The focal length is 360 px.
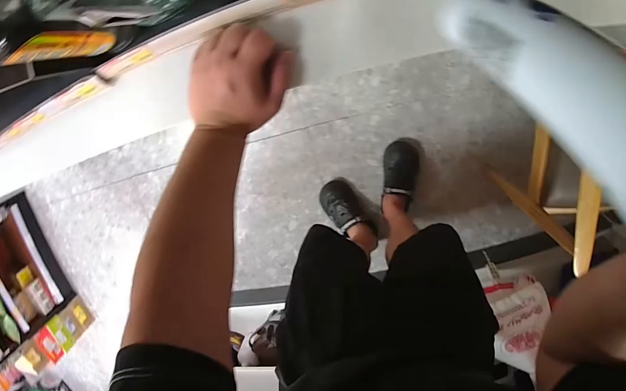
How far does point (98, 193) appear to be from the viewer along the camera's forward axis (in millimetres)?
1416

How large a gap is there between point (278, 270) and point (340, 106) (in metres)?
0.720

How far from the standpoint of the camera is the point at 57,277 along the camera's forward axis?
156.4 cm

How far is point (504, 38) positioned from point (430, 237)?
751mm

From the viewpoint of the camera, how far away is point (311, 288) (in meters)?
0.655

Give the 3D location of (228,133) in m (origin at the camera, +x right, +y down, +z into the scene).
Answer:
(-0.081, -0.059, 0.332)

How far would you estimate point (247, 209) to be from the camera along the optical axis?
1335 mm

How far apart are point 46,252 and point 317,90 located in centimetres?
169.0

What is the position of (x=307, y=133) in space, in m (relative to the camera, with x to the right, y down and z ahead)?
(-0.017, -0.210, 1.197)

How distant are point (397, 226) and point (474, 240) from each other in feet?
1.375

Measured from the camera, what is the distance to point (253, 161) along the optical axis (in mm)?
1258

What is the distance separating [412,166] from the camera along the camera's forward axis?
1.142 metres

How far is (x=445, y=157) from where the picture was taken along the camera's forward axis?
3.819 feet

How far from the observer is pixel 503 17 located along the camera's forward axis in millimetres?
167

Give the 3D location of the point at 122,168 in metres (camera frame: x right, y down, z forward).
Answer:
(-0.799, -0.102, 1.342)

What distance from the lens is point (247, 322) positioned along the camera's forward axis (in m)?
1.395
